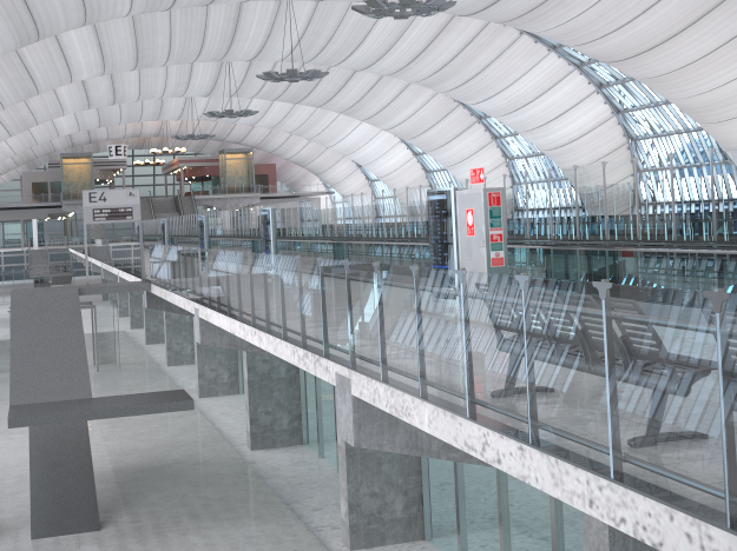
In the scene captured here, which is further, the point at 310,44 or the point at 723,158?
the point at 310,44

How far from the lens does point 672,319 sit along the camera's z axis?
4972mm

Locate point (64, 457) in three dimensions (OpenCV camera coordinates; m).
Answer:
(-7.30, 4.36, 25.36)

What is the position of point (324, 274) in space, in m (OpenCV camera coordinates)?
(-0.46, -0.01, 10.92)

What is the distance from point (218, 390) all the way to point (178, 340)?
1000 centimetres

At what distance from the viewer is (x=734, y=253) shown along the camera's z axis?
11.9 meters

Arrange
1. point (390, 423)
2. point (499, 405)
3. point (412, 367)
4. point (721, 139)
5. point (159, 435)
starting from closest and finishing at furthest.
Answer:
point (499, 405) → point (412, 367) → point (390, 423) → point (159, 435) → point (721, 139)

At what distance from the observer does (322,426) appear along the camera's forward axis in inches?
1134

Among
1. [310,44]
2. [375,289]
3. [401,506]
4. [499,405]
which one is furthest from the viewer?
[310,44]

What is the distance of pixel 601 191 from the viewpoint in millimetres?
17511

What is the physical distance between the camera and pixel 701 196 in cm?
1492

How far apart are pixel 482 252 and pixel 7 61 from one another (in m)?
46.9

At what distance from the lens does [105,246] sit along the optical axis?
4529 centimetres

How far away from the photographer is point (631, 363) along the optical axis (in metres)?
5.35

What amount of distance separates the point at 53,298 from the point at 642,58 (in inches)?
1375

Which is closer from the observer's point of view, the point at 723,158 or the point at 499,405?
the point at 499,405

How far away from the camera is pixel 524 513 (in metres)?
16.9

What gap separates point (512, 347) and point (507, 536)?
11655mm

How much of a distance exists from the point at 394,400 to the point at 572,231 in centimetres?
1028

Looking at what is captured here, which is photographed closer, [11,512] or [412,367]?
[412,367]

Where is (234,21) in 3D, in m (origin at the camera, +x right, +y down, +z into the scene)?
(-7.72, -14.59, 59.28)

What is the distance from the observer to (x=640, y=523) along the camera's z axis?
5.41 m

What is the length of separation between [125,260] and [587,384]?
3109 cm
